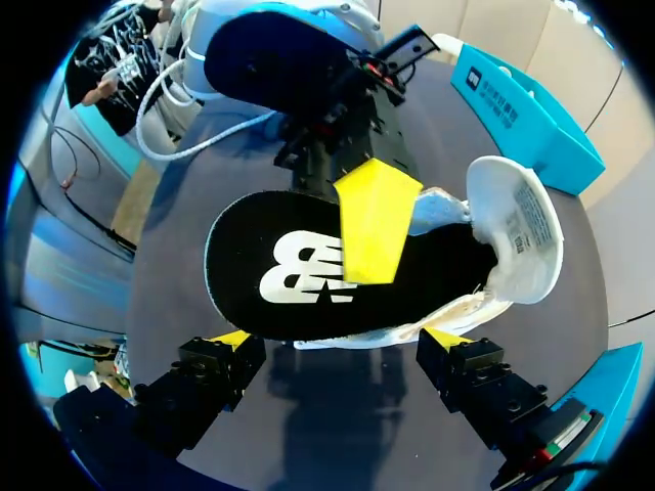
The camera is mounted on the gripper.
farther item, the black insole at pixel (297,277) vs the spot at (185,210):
spot at (185,210)
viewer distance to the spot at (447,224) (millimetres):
139
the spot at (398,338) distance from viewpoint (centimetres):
11.5
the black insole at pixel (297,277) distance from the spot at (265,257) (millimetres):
12
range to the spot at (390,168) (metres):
0.067
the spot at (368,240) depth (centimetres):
6.9
